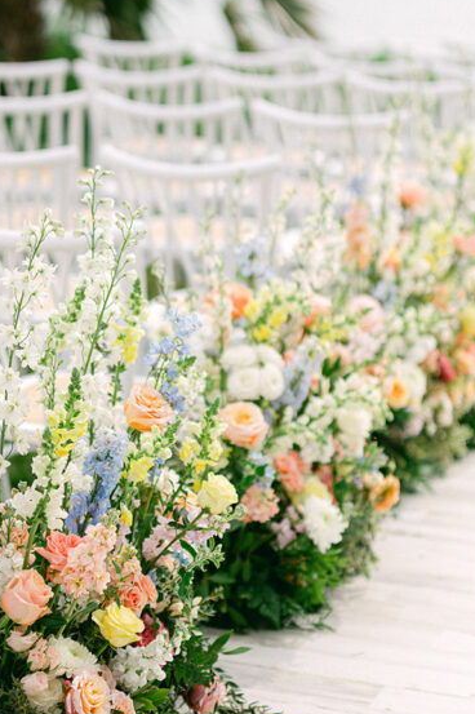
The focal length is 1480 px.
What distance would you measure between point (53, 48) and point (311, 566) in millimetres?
6042

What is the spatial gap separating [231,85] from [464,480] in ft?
5.00

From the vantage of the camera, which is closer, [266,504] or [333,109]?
[266,504]

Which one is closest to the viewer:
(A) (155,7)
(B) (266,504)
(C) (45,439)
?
(C) (45,439)

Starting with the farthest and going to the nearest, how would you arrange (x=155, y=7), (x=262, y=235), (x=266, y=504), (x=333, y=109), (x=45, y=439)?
(x=155, y=7)
(x=333, y=109)
(x=262, y=235)
(x=266, y=504)
(x=45, y=439)

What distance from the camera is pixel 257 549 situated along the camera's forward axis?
2848mm

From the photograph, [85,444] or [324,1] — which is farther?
[324,1]

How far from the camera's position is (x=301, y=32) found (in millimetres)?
7643

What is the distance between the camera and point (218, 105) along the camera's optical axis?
3.73 m

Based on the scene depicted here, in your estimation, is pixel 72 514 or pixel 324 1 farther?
pixel 324 1

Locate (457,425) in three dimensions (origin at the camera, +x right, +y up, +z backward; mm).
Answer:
(557, -172, -3782)

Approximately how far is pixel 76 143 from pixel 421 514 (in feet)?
4.26

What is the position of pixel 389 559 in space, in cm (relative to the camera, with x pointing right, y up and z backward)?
(32, -43, -321)

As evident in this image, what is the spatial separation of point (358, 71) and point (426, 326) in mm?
2079

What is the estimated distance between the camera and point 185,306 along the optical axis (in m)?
2.69

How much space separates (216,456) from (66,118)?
584 centimetres

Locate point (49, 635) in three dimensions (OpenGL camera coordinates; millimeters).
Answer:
(-257, -381, -2048)

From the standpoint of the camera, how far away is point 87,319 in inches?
81.7

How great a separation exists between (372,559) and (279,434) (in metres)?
0.43

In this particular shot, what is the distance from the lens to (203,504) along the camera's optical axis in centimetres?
222

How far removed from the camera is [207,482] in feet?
7.25

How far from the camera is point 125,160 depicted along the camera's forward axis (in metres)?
2.94

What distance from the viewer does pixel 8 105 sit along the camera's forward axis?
382 cm
